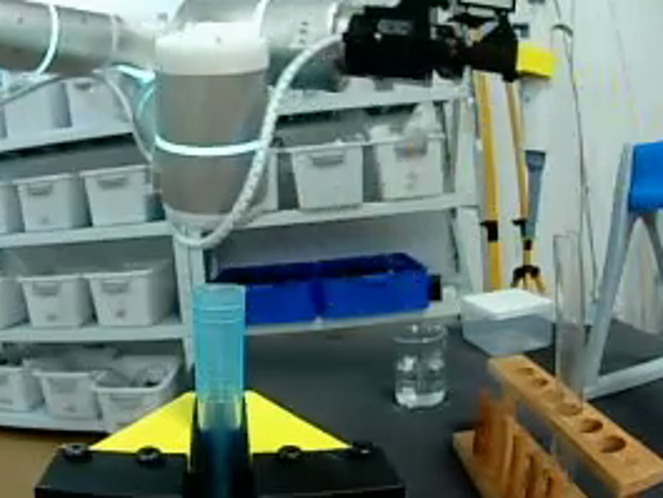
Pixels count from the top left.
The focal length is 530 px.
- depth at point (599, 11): 9 ft.
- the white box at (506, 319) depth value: 2 ft.
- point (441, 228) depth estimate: 8 ft.
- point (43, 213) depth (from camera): 7 ft.
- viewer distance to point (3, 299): 6 ft.
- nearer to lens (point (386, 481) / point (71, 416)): Point (386, 481).
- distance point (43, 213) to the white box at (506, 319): 6 ft.
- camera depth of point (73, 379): 6 ft.
